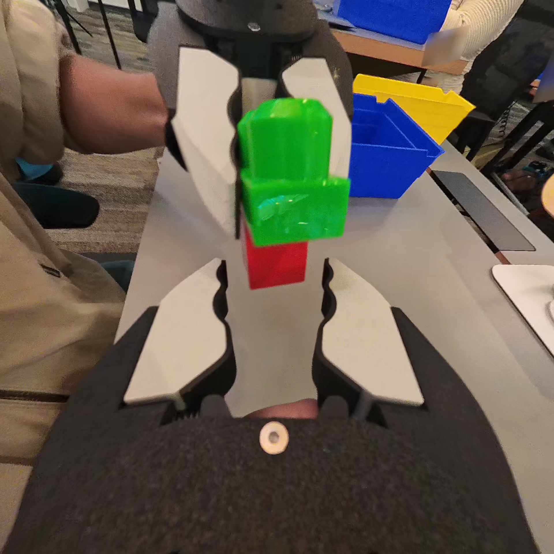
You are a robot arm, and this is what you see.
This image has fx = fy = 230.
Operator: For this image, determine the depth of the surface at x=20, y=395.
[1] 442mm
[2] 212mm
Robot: [2]
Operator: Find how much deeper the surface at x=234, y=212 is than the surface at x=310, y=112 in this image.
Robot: 30mm
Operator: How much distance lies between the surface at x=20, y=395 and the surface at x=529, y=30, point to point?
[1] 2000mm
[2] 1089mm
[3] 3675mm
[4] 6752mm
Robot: [1]
